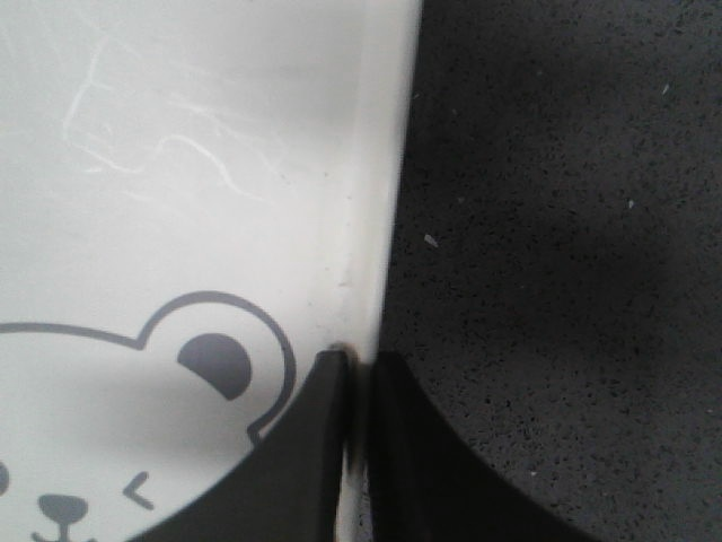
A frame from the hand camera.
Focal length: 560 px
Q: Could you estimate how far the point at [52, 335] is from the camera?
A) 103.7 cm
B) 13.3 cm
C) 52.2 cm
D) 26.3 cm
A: B
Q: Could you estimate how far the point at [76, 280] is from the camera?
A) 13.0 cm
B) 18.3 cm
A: A
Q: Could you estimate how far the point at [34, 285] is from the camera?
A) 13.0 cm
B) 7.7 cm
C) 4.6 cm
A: A
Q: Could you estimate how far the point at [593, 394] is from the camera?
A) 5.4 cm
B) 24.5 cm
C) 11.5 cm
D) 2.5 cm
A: B
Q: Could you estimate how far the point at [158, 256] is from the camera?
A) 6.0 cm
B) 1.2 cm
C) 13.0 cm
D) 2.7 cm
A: C
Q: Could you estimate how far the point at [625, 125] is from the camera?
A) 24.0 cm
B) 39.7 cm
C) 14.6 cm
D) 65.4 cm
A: A
